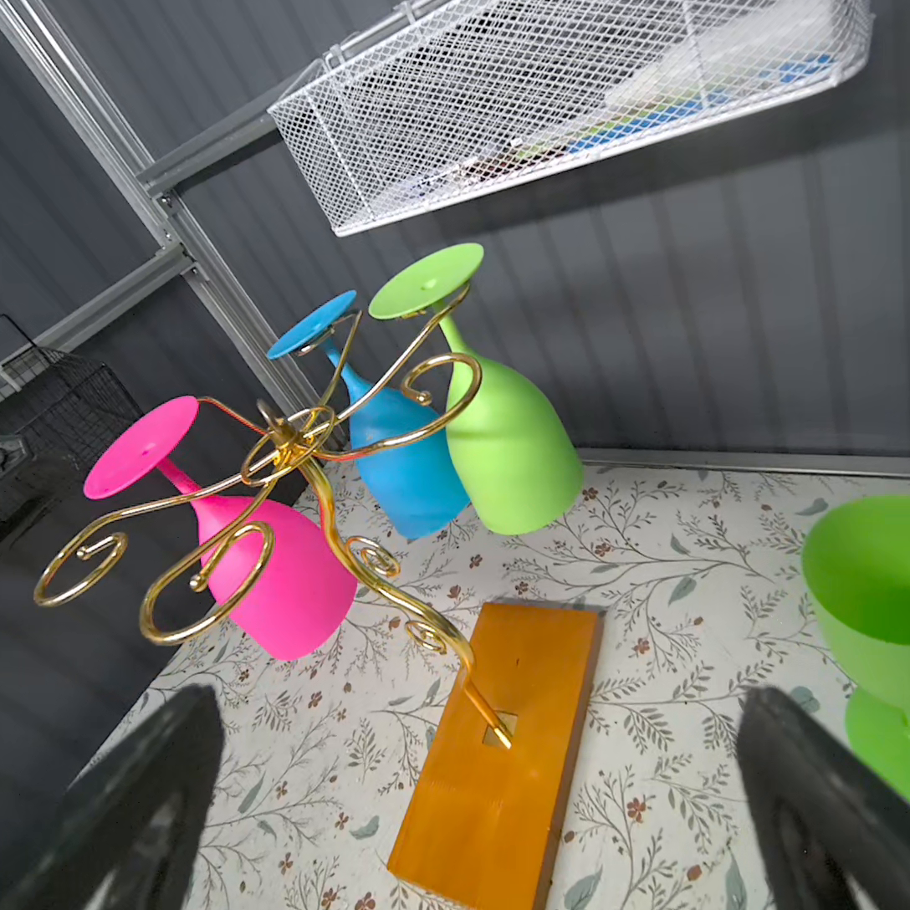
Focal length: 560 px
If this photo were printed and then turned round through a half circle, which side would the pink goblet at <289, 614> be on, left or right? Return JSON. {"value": "right"}
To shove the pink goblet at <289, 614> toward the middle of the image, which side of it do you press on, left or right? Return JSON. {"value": "left"}
